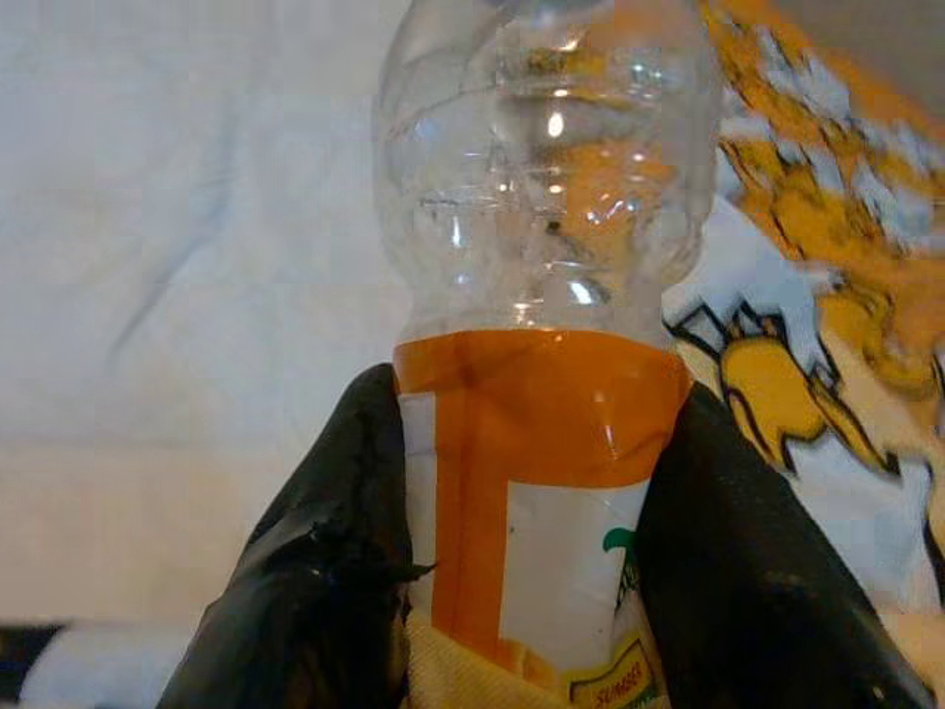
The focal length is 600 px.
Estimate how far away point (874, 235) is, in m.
0.54
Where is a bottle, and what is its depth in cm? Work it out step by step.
Location: (499, 177)
Edges: (396, 353), (672, 353)
Apparent size = 672 - 396 = 276 px
True size: about 3.5 cm
Depth = focal length * true size / apparent size = 600 * 3.5 / 276 = 7.6 cm
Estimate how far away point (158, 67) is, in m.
0.33
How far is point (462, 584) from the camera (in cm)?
6.8
